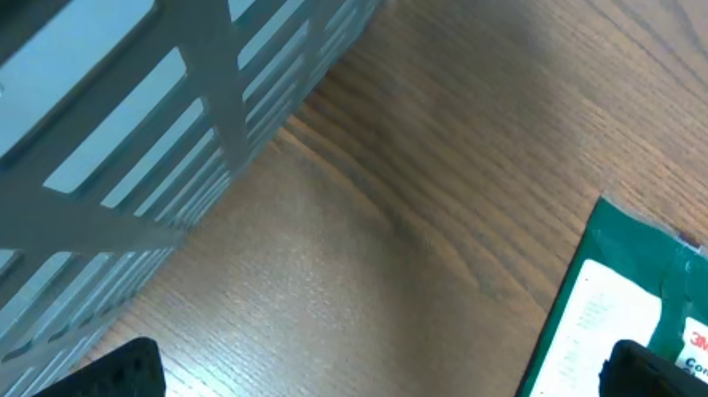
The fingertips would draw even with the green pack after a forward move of 17.4cm.
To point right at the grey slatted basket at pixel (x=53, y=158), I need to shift 3.8cm to the left and 4.8cm up.
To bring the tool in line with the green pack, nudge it right.
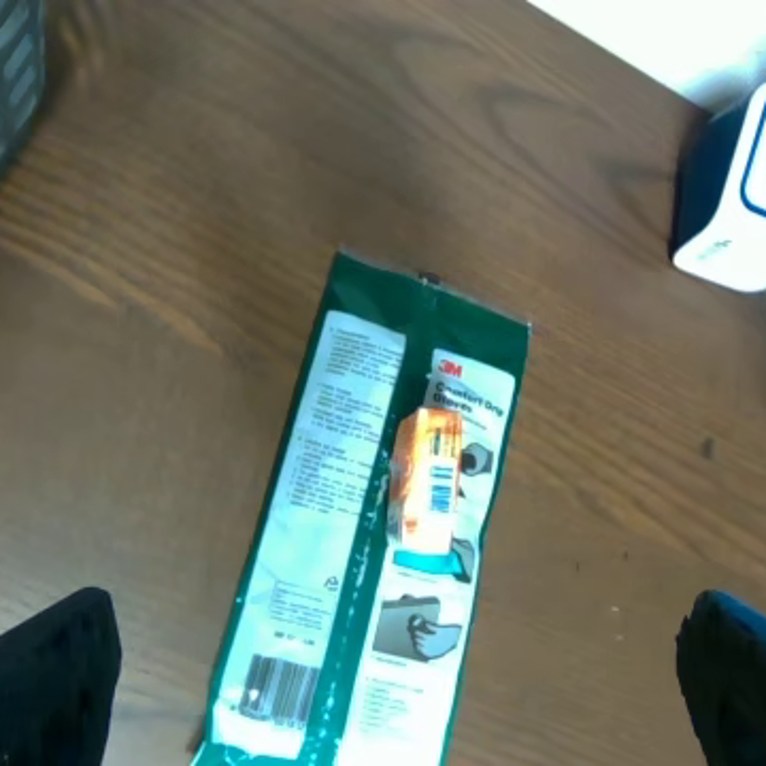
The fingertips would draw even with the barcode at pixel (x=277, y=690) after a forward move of 17.8cm.
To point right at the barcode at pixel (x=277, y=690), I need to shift 6.0cm to the left and 22.6cm down.
